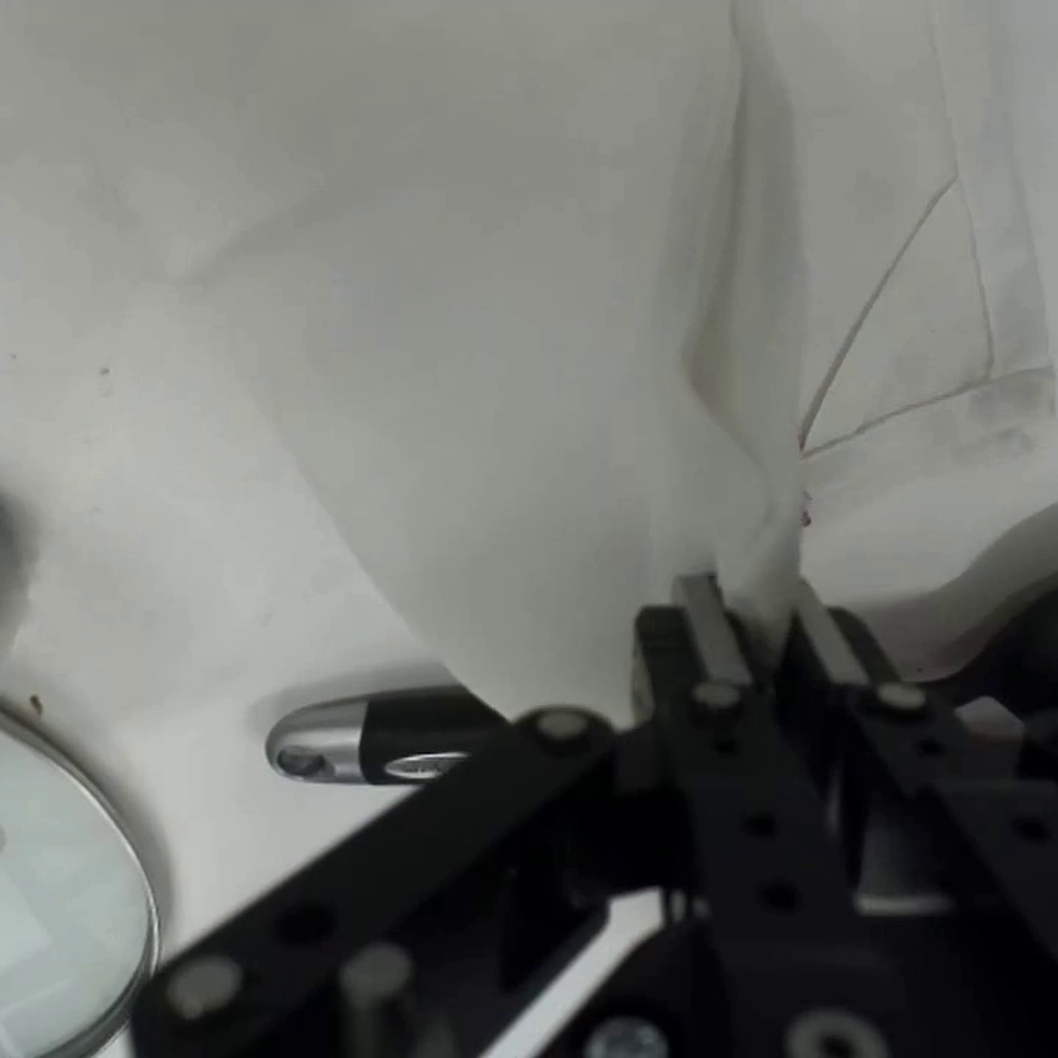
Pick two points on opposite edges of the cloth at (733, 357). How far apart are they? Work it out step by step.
Actual size ≈ 22.5 cm
Edge pixels: (240, 357), (1042, 357)
Apparent size = 1042 - 240 = 802 px
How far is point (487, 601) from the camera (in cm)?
32.1
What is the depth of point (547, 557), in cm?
31.4
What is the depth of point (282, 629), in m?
0.34
